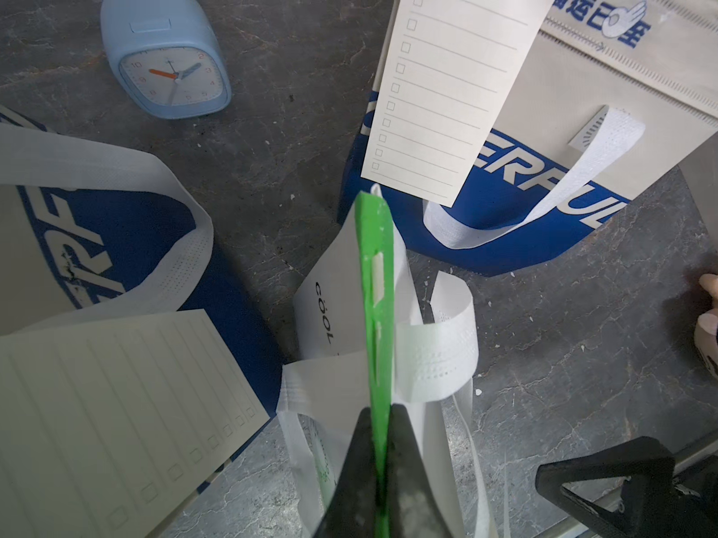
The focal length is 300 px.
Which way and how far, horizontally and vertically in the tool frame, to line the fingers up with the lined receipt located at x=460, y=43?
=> 39 mm to the right and 110 mm up
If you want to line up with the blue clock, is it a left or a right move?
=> left
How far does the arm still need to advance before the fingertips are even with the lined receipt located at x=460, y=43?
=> 120 mm
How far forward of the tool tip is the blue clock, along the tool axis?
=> 266 mm
